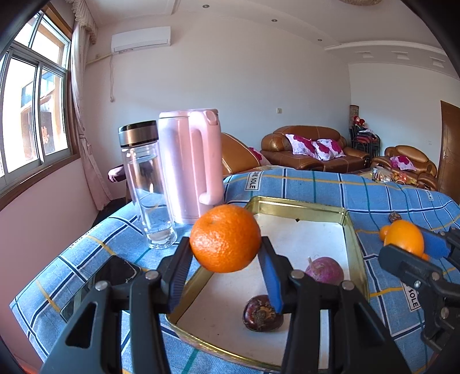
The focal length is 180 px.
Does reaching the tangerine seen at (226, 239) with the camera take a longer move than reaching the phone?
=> no
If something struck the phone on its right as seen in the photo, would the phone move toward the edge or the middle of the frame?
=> the edge
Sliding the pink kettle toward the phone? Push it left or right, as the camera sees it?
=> left
